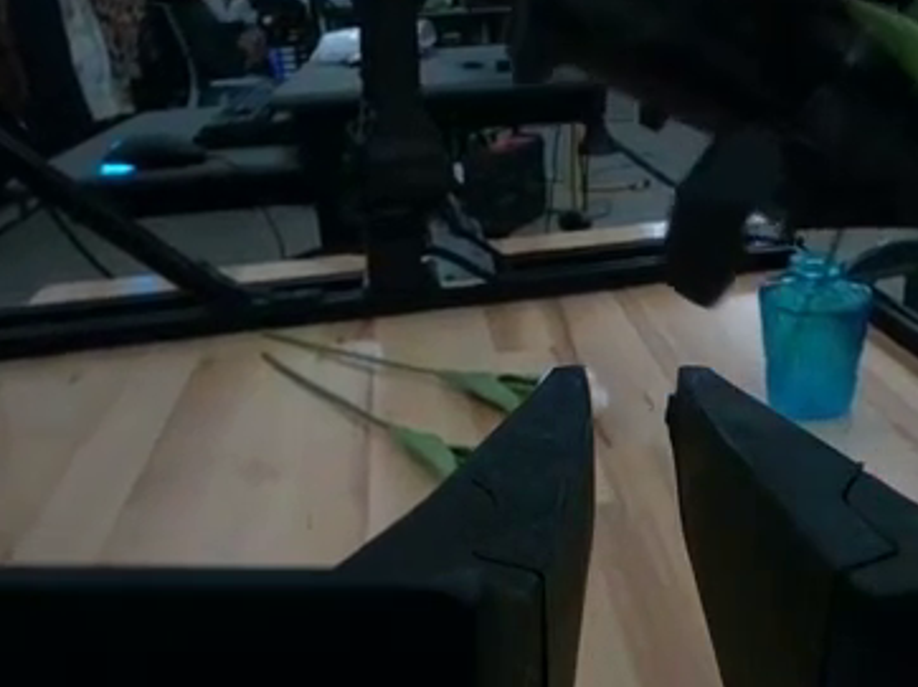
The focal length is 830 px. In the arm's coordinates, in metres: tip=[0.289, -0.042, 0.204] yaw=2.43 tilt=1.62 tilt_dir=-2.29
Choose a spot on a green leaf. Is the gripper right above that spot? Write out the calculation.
Green leaf: pixel (432, 449)
Spot straight below the gripper: below the picture
Error right in the picture ~ -0.100 m
Error up in the picture ~ 0.341 m
Picture right, in the arm's axes = (cos(yaw), sin(yaw)) = (cos(2.43), sin(2.43)) = (-0.757, 0.653)
Picture up, in the arm's axes = (-sin(yaw), cos(yaw)) = (-0.653, -0.757)
Move = error right * picture right + error up * picture up = -0.100 * (-0.757, 0.653) + 0.341 * (-0.653, -0.757) = (-0.147, -0.323) m
New position = tip + move = (0.289, -0.042) + (-0.147, -0.323) = (0.142, -0.365) m
Length of the move = sqrt((-0.147)**2 + (-0.323)**2) = 0.355 m
Lined up (within 0.02 m)? 0.355 >= 0.02, so no
